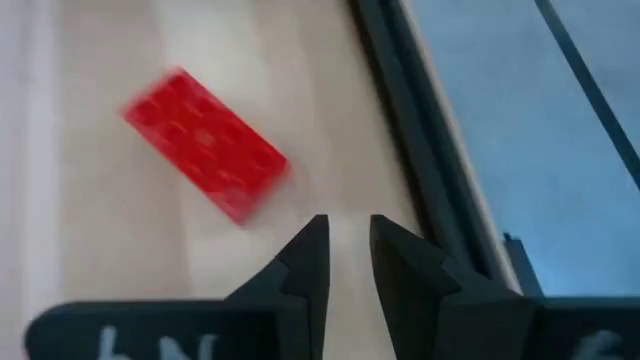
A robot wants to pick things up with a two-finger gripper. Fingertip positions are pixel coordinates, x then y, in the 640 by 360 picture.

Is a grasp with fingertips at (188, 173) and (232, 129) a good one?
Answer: No

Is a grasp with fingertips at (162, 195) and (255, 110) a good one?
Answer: Yes

